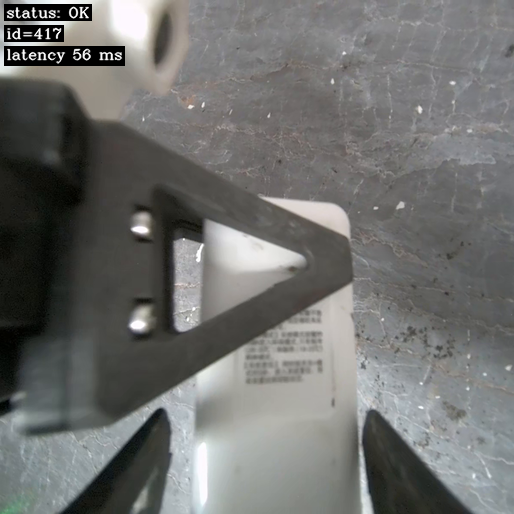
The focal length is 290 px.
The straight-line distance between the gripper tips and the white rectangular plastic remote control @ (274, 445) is 0.9 cm.
